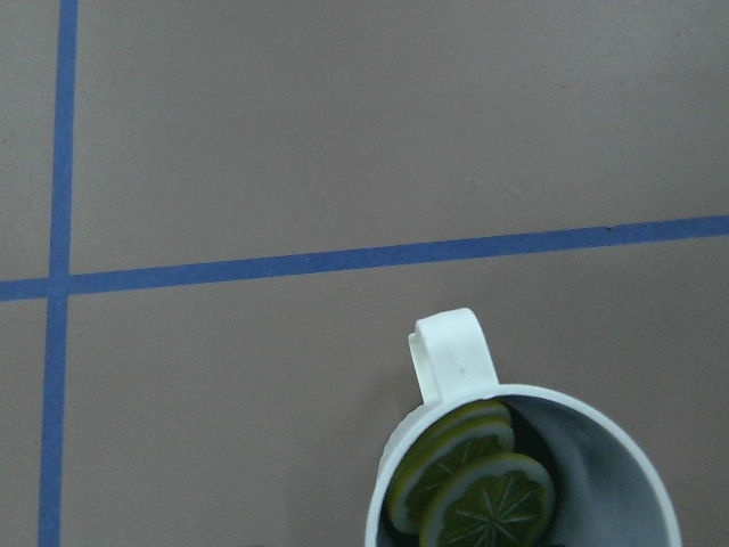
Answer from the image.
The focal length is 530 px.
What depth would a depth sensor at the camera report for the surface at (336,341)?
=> 249 millimeters.
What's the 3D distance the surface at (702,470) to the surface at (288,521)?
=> 183 millimeters.
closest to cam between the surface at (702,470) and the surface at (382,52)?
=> The surface at (702,470).
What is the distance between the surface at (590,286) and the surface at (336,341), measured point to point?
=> 122 millimeters.
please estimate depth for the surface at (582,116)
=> 267 millimeters.
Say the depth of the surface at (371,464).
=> 237 millimeters.
